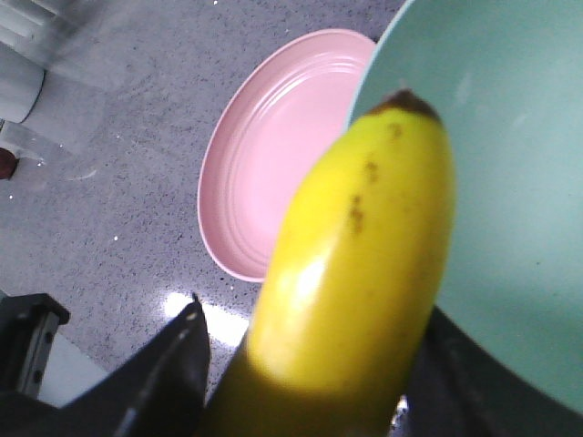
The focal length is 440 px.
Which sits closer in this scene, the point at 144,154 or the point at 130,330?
the point at 130,330

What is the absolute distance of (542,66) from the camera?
0.706ft

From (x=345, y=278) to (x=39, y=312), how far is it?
14.6 centimetres

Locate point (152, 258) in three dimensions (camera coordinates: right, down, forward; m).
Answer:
(-0.149, 0.051, 0.469)

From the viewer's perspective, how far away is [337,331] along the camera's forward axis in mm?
79

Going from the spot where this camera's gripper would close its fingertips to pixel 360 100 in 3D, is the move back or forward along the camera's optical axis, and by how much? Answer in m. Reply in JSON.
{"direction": "forward", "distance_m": 0.086}

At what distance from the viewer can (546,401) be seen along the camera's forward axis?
6.9 centimetres

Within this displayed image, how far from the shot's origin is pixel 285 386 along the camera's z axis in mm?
81

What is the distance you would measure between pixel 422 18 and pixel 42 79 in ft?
3.468

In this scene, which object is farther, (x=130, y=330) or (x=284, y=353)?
(x=130, y=330)

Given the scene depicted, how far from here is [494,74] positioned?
8.61 inches

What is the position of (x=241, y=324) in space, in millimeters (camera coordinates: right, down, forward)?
(-41, 89, 344)

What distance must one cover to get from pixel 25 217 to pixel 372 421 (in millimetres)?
890

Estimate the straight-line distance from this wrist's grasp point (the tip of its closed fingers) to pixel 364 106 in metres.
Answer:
0.121

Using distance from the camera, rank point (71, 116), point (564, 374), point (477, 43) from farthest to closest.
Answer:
point (71, 116), point (477, 43), point (564, 374)

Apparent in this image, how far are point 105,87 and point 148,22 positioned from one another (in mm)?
133

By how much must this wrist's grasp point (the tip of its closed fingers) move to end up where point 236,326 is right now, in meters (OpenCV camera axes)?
(-0.046, 0.060, 0.231)

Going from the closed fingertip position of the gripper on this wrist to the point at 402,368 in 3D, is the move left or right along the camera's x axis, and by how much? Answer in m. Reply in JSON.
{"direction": "right", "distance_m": 0.020}

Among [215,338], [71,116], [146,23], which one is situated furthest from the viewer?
[71,116]

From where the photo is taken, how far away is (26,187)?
0.875 meters

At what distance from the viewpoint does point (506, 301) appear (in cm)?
19.2

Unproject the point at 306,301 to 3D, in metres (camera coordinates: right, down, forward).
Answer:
(0.002, 0.017, 0.082)

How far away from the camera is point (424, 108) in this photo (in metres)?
0.091

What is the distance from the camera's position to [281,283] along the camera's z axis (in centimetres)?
8.6

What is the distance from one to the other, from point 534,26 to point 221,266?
25.0 cm

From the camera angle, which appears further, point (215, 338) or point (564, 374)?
point (215, 338)
